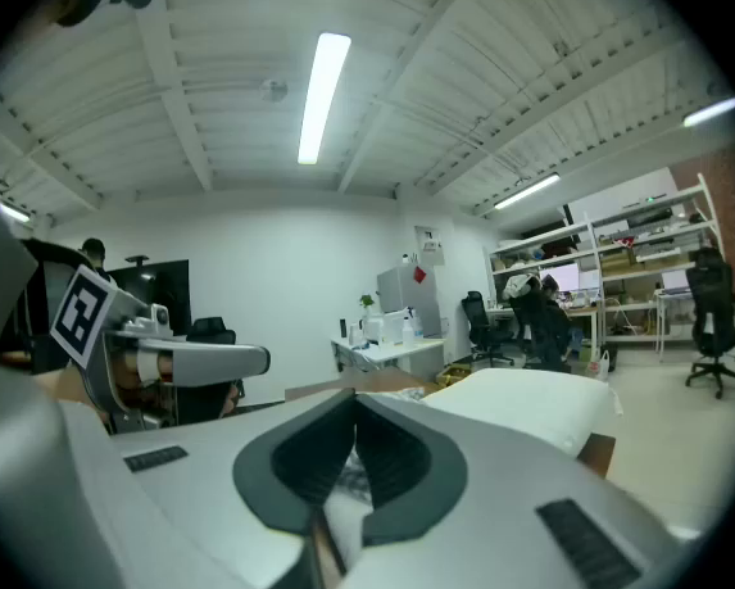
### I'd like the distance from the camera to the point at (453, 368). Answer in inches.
Approx. 84.3 inches

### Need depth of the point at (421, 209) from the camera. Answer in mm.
Approx. 2696 millimetres

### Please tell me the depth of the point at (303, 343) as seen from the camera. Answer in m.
Approx. 2.018 metres

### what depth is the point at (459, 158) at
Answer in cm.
Approx. 214.9 centimetres

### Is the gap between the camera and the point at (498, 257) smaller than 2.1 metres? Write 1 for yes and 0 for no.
0

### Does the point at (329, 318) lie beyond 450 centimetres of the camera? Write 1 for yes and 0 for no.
0

